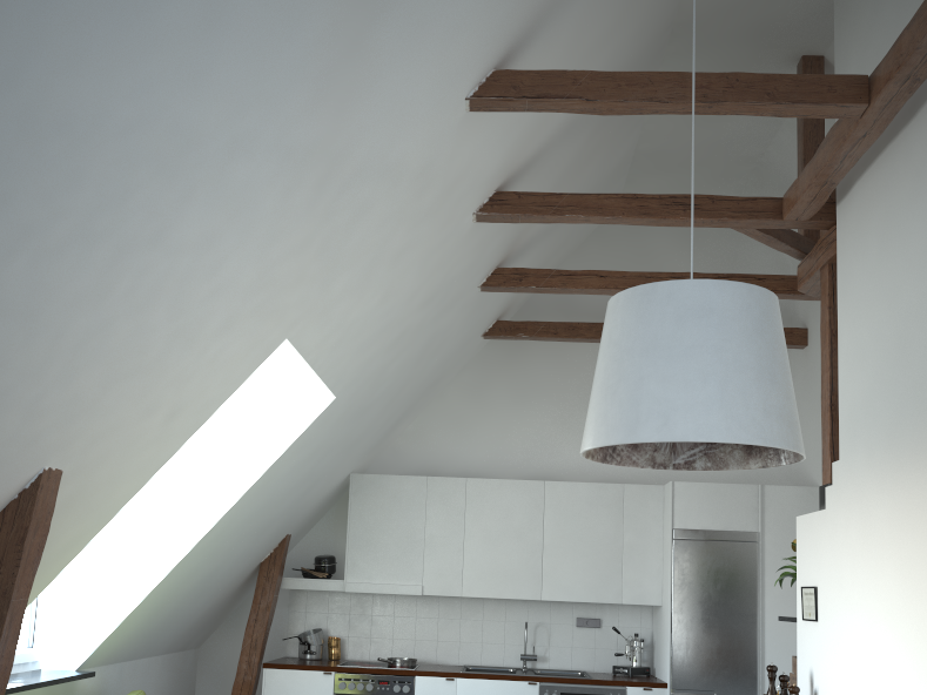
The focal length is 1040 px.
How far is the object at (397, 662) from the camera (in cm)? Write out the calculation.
Opposite edges: (377, 660), (417, 662)
Real size: about 30.8 cm
Size in pixels = sqrt((417 - 377)^2 + (662 - 660)^2) = 40 px
Distance from the camera = focal length * real size / size in pixels = 1040 * 30.8 / 40 = 800.8 cm
